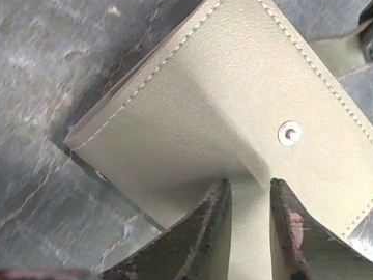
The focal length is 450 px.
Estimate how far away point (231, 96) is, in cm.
14.1
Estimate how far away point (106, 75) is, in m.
0.144
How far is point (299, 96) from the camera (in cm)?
15.1
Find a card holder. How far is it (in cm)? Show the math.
Position in the image: (221, 106)
Edges: (163, 227), (327, 68)
Apparent span = sqrt((327 - 163)^2 + (227 - 68)^2) = 228 px
Actual span ≈ 7.6 cm
Depth = focal length * actual span / apparent span = 450 * 7.6 / 228 = 15.0 cm
